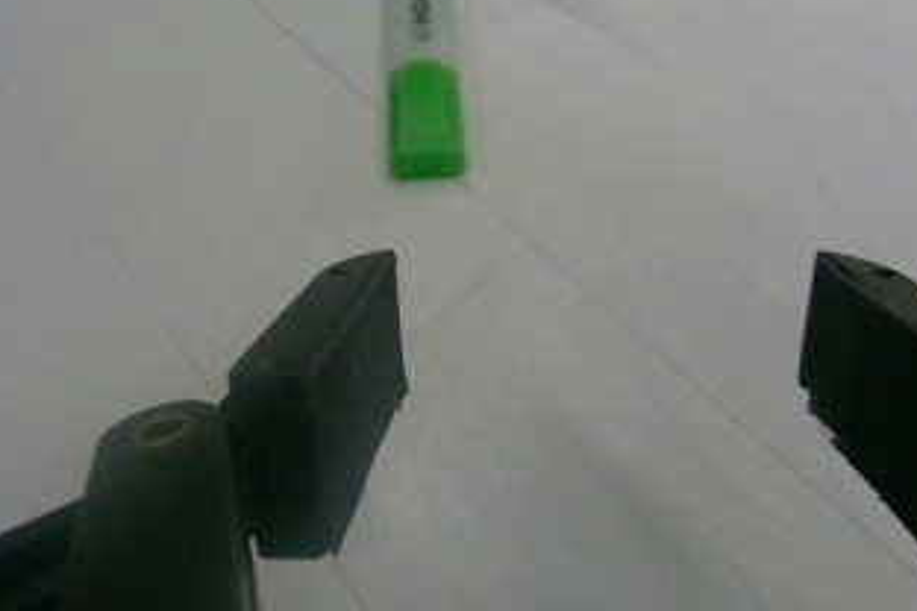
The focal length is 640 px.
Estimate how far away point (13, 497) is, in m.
0.149
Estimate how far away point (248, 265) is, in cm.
18.6
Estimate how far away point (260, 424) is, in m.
0.067
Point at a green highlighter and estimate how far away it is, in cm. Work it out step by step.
Position in the image: (427, 127)
Edge pixels: (392, 60), (457, 60)
Apparent size = 457 − 392 = 65 px
Real size ≈ 2.2 cm
Depth = focal length × real size ÷ apparent size = 640 × 2.2 ÷ 65 = 21.7 cm
